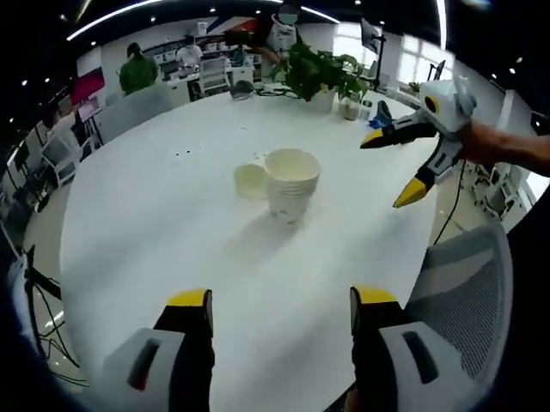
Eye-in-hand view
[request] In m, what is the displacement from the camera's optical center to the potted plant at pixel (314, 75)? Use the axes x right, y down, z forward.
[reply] (0.131, -0.496, 0.548)
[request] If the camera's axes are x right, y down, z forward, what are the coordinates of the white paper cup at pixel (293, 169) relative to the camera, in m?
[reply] (0.019, -0.050, 0.243)
